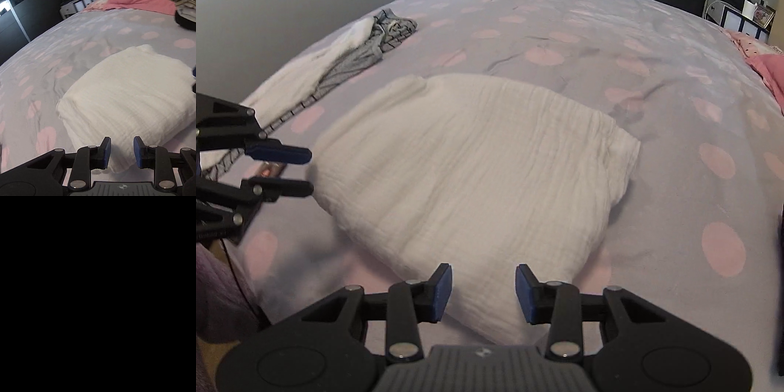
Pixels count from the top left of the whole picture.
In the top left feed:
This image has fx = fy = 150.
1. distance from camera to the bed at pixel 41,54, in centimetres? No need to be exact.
Its depth is about 84 centimetres.
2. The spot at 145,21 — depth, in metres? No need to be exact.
Maybe 0.63 metres.
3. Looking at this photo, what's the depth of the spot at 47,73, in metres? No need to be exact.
The camera is 0.59 metres from the spot at 47,73.
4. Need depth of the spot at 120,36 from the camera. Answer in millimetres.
Approximately 582 millimetres.
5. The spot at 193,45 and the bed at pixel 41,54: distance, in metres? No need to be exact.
Just about 0.79 metres.
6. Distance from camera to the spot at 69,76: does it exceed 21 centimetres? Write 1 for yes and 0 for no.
1
